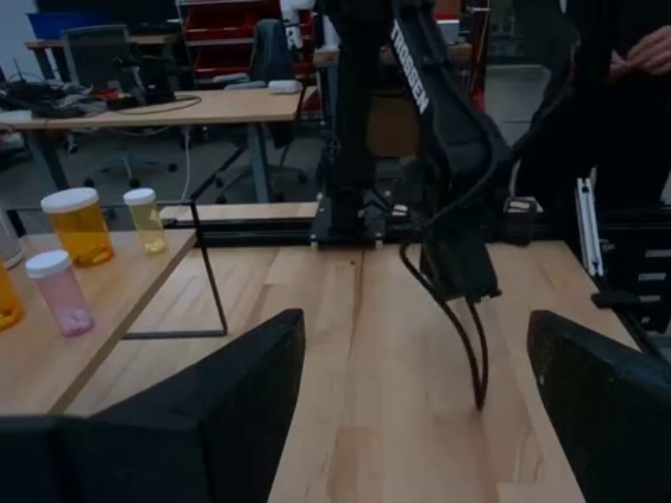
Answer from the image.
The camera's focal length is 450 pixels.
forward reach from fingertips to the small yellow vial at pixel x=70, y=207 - 11.9 inches
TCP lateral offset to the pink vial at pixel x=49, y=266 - left 9.7 inches
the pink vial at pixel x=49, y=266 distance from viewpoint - 12.4 inches
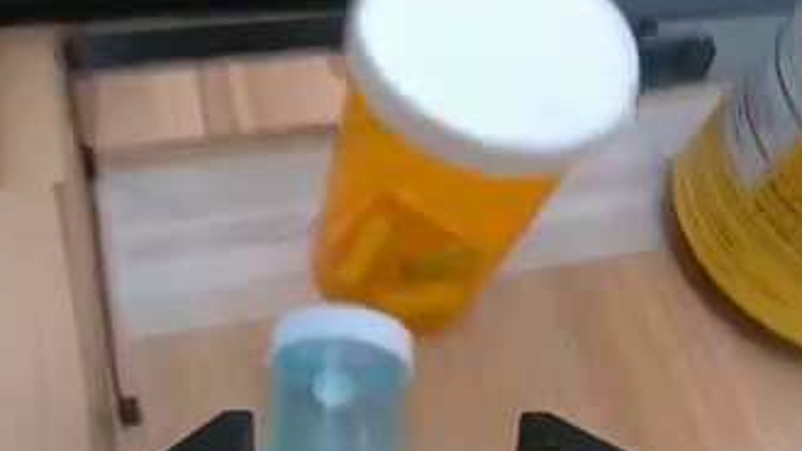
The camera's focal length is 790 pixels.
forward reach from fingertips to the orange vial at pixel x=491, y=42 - 1.1 inches
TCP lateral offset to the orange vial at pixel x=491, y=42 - right 0.5 inches
